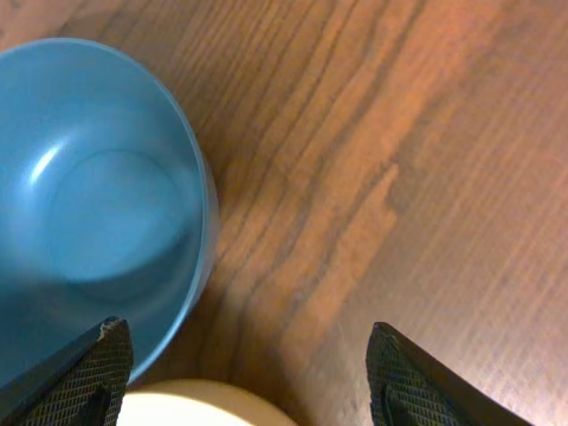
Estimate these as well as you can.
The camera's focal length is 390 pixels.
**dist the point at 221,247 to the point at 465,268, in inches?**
4.9 inches

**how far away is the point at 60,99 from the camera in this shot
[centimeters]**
20.7 centimeters

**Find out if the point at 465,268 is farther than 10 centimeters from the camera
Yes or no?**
Yes

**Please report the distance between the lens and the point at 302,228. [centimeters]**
20.9 centimeters

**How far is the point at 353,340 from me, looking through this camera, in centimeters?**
20.1 centimeters

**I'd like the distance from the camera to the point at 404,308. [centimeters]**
19.9 centimeters

